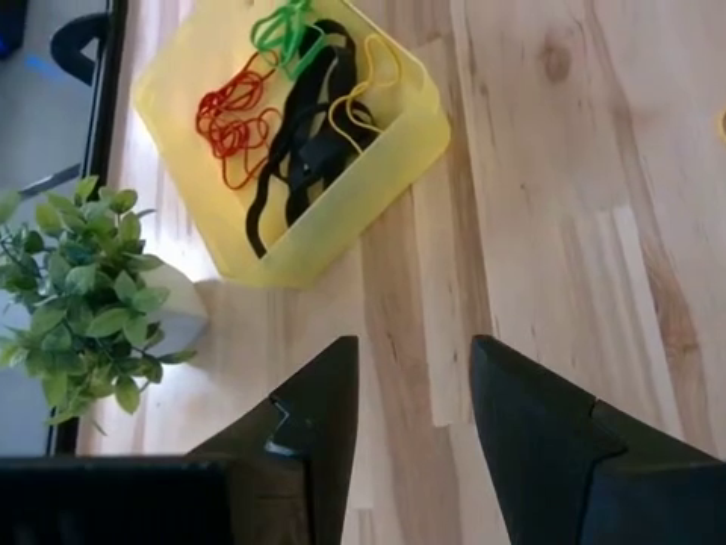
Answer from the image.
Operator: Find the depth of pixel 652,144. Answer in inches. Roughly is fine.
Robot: 11 inches
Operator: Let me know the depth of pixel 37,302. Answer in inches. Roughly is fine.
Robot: 13 inches
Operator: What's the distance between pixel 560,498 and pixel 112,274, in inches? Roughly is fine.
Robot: 13 inches
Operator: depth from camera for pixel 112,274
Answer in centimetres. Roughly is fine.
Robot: 33 centimetres
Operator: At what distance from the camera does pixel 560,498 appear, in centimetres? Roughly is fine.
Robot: 7 centimetres
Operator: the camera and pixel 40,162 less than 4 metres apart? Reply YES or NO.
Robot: YES
